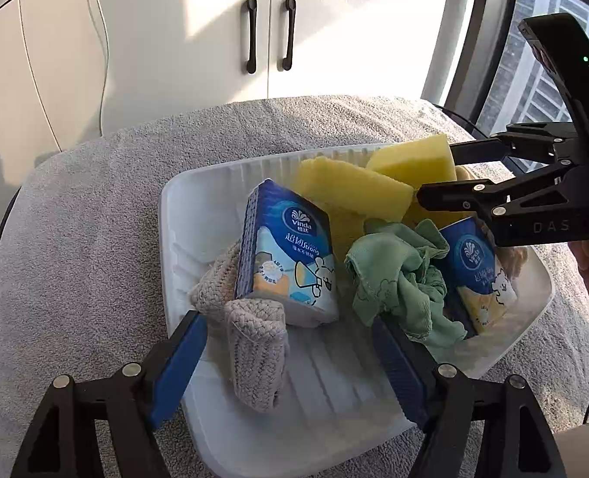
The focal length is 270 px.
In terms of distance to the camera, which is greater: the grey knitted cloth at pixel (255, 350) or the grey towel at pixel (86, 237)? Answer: the grey towel
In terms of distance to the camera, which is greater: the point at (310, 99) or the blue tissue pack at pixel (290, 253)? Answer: the point at (310, 99)
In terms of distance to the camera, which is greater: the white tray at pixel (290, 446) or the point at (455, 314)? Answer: the point at (455, 314)
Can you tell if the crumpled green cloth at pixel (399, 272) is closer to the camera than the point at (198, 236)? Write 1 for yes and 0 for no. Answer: 1
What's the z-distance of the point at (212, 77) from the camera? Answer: 35.6cm
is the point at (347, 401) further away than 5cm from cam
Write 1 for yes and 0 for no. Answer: 1
